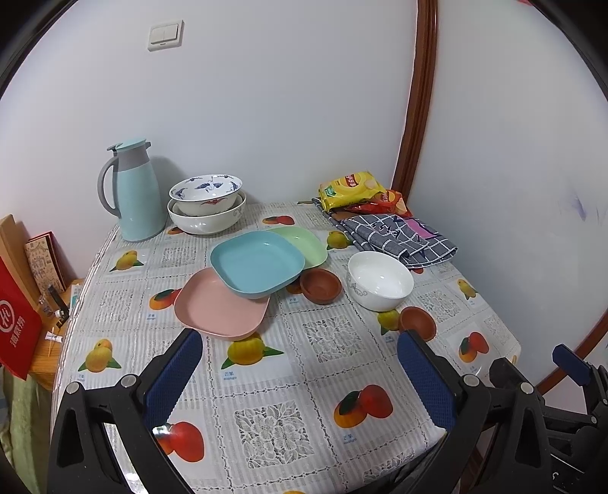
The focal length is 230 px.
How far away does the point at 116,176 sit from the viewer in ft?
1.215

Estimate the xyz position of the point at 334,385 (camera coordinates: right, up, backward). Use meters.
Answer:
(0.046, -0.160, -0.279)

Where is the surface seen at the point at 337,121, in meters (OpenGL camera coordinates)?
(0.114, 0.436, -0.613)

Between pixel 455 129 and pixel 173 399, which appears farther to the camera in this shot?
pixel 455 129

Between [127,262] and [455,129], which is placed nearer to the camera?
[127,262]

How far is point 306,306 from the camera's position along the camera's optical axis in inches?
15.16

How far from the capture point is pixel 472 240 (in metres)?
0.565

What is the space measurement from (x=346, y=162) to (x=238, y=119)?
1.220 feet

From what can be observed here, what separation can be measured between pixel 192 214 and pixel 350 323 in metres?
0.397

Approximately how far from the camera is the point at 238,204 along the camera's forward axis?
538 mm

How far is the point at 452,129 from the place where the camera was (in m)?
0.536

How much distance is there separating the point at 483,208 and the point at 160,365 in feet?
2.476

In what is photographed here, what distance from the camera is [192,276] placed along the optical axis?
36.5cm

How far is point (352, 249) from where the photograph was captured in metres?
0.536

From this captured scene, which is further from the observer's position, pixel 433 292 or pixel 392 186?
pixel 392 186

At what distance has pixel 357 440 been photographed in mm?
217

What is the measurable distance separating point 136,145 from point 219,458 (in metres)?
0.570

